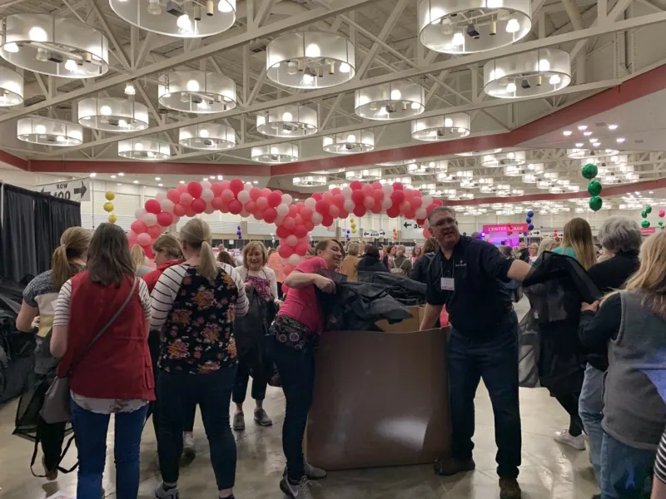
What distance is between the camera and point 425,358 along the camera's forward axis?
9.66ft

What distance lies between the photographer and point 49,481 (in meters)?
2.90

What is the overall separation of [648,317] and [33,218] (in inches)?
231

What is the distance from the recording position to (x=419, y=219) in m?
8.02

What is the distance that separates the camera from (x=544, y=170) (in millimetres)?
16125

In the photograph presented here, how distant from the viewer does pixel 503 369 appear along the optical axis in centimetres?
263

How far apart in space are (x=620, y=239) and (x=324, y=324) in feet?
5.41

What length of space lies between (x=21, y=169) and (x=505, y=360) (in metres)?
14.8

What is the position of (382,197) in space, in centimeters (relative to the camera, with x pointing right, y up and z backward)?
(81, 85, -786)

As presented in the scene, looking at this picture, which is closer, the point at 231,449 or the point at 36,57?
the point at 231,449

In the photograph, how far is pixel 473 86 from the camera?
8461 millimetres

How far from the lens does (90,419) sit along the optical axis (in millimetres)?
2023

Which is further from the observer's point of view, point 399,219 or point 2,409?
point 399,219

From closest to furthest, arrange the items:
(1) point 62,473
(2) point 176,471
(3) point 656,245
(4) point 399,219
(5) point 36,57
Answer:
(3) point 656,245
(2) point 176,471
(1) point 62,473
(5) point 36,57
(4) point 399,219

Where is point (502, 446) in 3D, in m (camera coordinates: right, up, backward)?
(0.93, -1.08, -2.65)

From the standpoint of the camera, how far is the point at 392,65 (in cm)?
933

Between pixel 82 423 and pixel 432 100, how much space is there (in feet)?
36.4

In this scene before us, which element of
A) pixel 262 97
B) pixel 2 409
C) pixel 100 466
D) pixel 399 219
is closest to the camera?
pixel 100 466

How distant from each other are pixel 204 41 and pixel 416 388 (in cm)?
748

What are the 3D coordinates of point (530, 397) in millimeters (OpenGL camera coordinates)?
(1816, -1365, -4430)

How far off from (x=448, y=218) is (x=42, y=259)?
16.1 feet

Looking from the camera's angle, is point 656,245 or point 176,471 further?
point 176,471

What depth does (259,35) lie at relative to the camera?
18.4 ft
